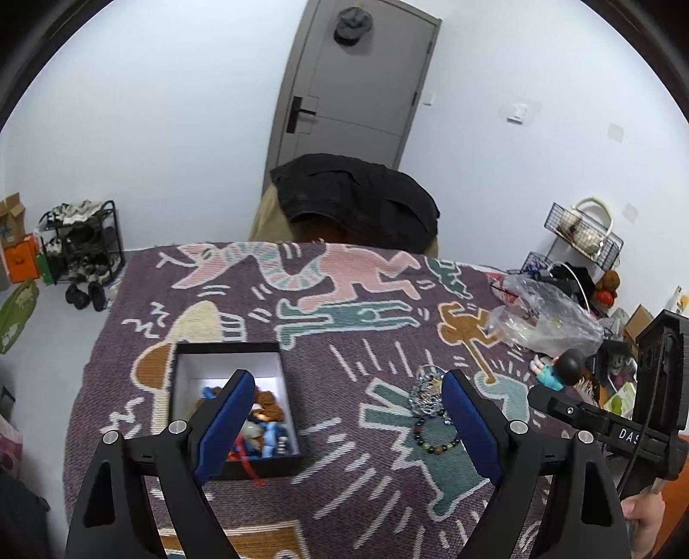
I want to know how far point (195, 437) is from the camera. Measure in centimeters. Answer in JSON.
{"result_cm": 6.5}
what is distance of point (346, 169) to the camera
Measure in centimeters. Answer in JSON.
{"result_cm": 64.7}
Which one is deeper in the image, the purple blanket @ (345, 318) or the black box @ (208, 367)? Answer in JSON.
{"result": "purple blanket"}
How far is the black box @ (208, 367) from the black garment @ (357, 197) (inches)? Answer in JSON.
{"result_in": 22.5}
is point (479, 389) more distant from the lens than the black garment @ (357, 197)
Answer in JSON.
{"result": false}
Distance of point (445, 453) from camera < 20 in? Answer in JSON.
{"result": true}
